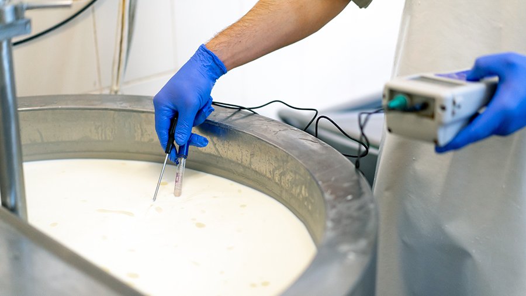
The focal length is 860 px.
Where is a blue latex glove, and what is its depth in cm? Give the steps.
Position in the image: (188, 99)
Endpoints: (170, 159), (209, 50)
Apparent size = sqrt((209 - 170)**2 + (159 - 50)**2) = 116 px
Real size ~ 17.2 cm
Distance = focal length * real size / apparent size = 860 * 17.2 / 116 = 127.5 cm
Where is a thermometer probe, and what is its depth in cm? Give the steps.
Position in the image: (167, 152)
Endpoints: (155, 200), (176, 117)
Apparent size = sqrt((176 - 155)**2 + (200 - 117)**2) = 86 px
Real size ~ 12.7 cm
Distance = focal length * real size / apparent size = 860 * 12.7 / 86 = 127.0 cm
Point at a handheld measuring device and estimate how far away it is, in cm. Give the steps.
Position in the image: (433, 105)
Endpoints: (386, 113), (494, 92)
Apparent size = sqrt((494 - 386)**2 + (113 - 92)**2) = 110 px
Real size ~ 13.0 cm
Distance = focal length * real size / apparent size = 860 * 13.0 / 110 = 101.6 cm
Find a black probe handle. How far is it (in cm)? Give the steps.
Position in the image: (171, 135)
Endpoints: (167, 153), (176, 114)
Apparent size = sqrt((176 - 167)**2 + (153 - 114)**2) = 40 px
Real size ~ 5.9 cm
Distance = focal length * real size / apparent size = 860 * 5.9 / 40 = 126.8 cm
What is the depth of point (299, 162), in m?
1.152
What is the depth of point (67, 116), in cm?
134.6
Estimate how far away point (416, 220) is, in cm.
130.4
